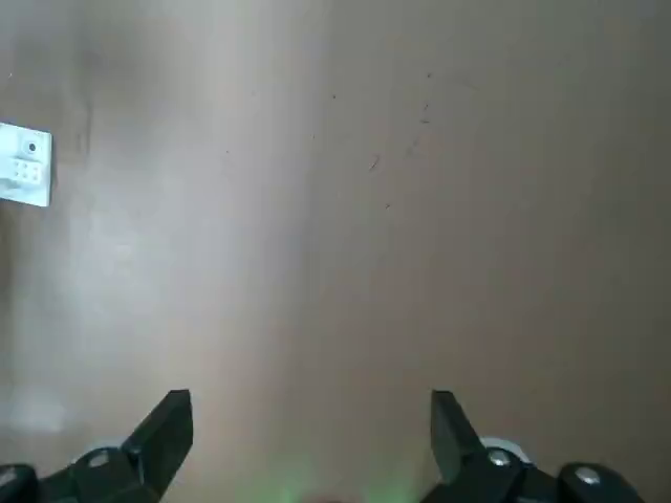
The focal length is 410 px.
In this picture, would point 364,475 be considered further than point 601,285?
Yes

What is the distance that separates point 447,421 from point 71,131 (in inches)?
23.68

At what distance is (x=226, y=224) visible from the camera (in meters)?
0.559

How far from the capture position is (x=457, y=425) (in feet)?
0.371

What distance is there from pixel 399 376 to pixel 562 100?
43.8 centimetres

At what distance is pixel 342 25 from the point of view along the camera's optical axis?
0.497 m

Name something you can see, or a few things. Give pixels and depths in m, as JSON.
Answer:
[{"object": "rack", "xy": [23, 166], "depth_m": 0.534}]

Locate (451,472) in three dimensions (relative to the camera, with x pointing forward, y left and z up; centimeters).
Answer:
(11.2, -3.2, -6.1)

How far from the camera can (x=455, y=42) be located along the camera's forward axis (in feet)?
1.637

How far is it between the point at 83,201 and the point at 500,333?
2.028 feet

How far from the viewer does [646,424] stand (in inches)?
24.50

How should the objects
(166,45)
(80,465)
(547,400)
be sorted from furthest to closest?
(547,400), (166,45), (80,465)

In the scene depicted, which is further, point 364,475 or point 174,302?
point 364,475

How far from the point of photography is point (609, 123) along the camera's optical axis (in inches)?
20.41

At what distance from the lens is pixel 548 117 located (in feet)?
1.700

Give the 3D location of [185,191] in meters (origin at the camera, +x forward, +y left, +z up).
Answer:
(0.549, 0.206, 0.084)

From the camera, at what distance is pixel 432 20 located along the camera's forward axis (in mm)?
493

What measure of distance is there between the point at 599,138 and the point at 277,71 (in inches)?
16.69
